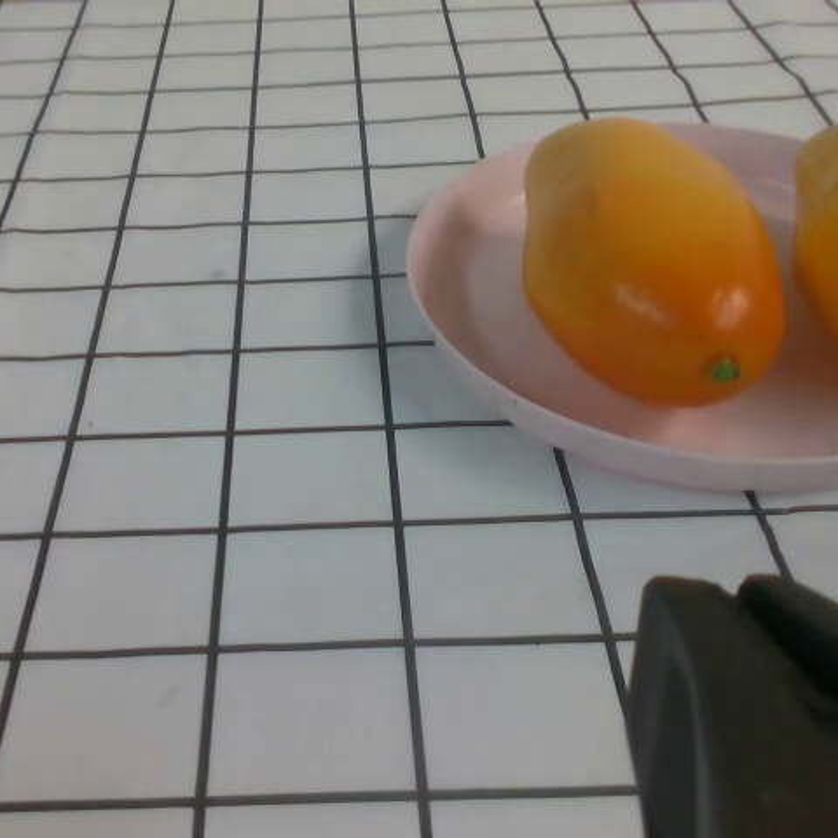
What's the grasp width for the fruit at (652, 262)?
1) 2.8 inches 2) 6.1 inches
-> 1) 2.8 inches
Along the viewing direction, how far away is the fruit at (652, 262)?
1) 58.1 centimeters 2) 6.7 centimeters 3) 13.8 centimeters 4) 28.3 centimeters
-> 4) 28.3 centimeters
